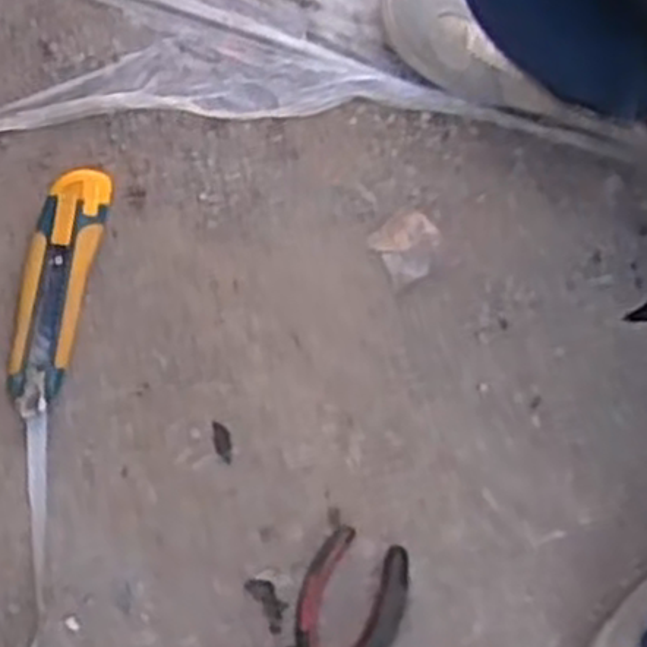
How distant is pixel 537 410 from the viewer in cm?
66.7

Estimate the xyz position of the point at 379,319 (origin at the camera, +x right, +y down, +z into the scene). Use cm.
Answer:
(3.4, -0.3, 67.2)

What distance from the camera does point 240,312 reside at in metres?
0.67

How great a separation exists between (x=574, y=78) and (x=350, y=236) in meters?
0.18

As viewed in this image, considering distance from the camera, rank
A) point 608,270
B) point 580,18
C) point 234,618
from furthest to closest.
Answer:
1. point 608,270
2. point 234,618
3. point 580,18

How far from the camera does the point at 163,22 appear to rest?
2.293 ft

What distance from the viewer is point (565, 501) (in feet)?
2.16

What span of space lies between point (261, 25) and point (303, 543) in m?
0.34

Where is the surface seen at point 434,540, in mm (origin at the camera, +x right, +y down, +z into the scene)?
(62, 124, 643)

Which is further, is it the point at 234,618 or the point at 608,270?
the point at 608,270

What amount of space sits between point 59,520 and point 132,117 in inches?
10.11

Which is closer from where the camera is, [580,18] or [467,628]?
[580,18]

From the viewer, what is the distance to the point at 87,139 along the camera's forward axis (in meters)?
0.67

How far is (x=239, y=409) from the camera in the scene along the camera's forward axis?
0.65 metres

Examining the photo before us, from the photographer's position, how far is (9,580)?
0.61m

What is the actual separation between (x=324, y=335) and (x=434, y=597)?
16.2 cm

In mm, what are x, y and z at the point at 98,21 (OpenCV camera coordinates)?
(-154, -207, 696)

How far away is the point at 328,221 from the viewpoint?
68.3cm

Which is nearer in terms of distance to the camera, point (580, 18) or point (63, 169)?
point (580, 18)

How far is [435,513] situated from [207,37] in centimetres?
33.9

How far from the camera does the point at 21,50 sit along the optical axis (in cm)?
68.0

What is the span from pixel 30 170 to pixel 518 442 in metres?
0.35

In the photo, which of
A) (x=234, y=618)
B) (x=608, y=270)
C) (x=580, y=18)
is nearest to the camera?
(x=580, y=18)
